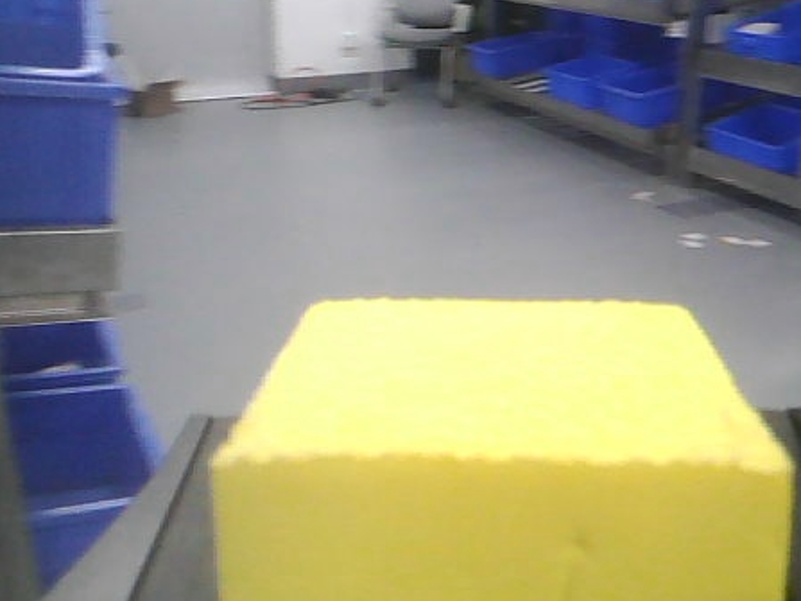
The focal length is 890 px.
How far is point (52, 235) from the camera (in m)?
0.93
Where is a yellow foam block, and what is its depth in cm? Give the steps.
Pixel: (497, 494)
Edges: (212, 494), (792, 494)
Size in the image = 792 - 212 = 580 px
Physical size ~ 4.9 cm
Depth = focal length * physical size / size in the image = 890 * 4.9 / 580 = 7.5 cm
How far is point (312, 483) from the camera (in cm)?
7.3
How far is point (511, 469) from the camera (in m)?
0.07
